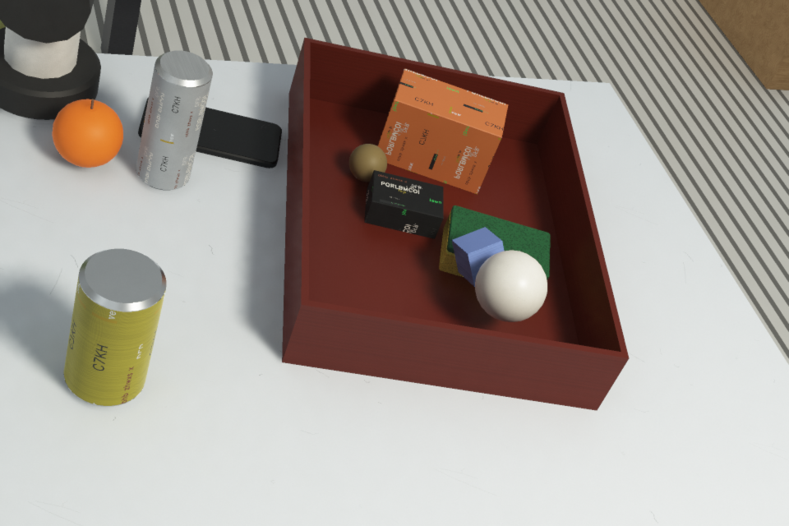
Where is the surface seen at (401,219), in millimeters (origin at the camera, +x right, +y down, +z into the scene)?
(7, -43, 1239)

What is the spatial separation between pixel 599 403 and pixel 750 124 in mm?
2226

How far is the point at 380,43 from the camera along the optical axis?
9.736 feet

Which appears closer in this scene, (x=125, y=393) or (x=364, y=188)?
(x=125, y=393)

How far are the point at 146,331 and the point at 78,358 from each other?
62 mm

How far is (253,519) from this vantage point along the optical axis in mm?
959

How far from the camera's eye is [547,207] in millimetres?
1348

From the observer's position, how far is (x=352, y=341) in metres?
1.068

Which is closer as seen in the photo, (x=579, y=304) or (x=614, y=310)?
(x=614, y=310)

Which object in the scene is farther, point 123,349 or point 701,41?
point 701,41

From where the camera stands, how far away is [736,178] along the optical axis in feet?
9.787

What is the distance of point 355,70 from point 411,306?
1.019ft

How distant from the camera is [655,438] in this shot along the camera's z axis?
114.5 centimetres

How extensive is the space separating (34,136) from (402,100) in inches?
14.54

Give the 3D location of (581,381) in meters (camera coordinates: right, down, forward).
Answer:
(0.170, 0.108, 1.120)

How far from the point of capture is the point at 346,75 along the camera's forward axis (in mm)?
1350

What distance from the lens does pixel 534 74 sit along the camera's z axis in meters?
3.065
